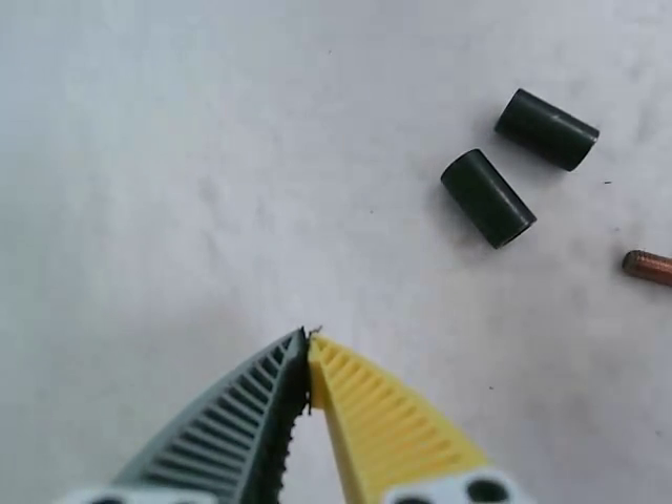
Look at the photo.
Please tell me the depth of point column 177, row 453 as seen from the camera. I need it in inches. Just the number. 3.4
Please tell me the depth of point column 249, row 435 as seen from the camera. I need it in inches. Just the number. 3.6
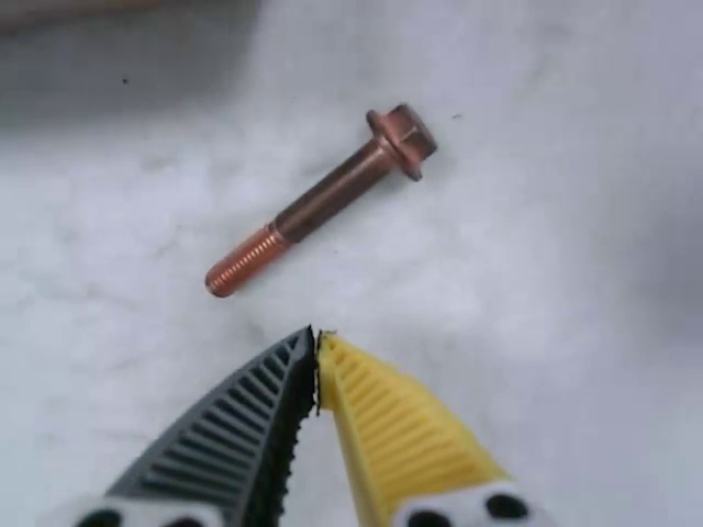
Please tell me the depth of point column 631, row 344 as seen from the camera. I need it in inches. Just the number. 6.1
Please tell me the depth of point column 300, row 132 as seen from the camera. I need it in inches. Just the number. 5.2
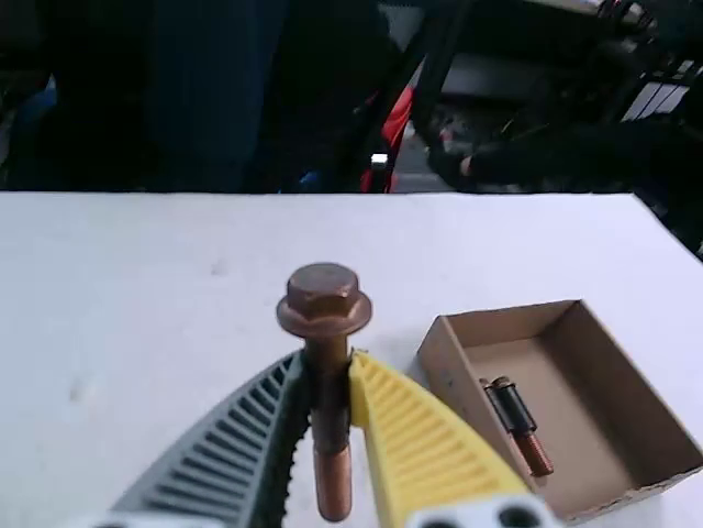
Please tell me the depth of point column 145, row 218 as seen from the camera. I need it in inches. Just the number. 19.8
Please tell me the depth of point column 612, row 363 as seen from the camera. I need it in inches. Just the number. 18.0
